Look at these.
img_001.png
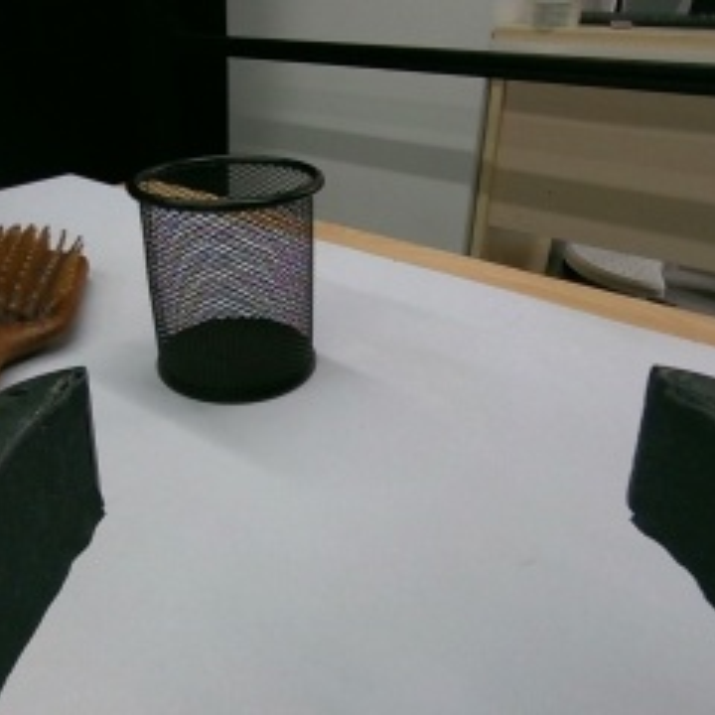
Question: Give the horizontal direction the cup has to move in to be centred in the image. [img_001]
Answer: Right

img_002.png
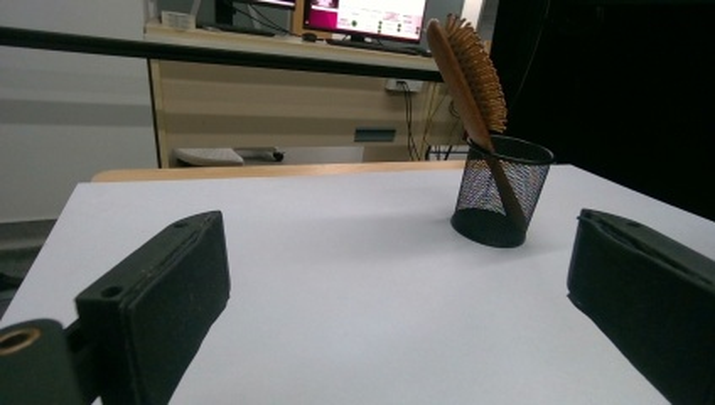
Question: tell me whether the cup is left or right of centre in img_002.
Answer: Right

